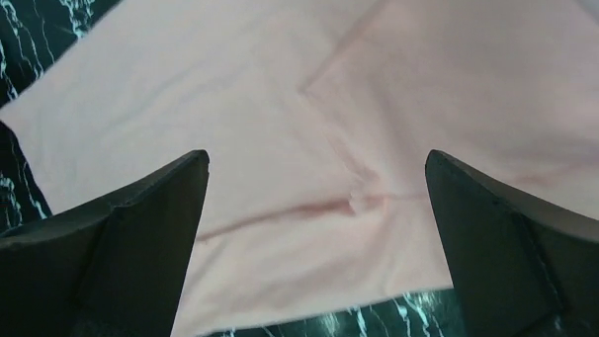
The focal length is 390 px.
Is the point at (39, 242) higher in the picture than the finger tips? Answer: no
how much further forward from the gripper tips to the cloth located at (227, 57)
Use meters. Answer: 0.167
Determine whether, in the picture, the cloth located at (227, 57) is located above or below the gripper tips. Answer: above
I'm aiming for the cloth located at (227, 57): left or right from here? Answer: left
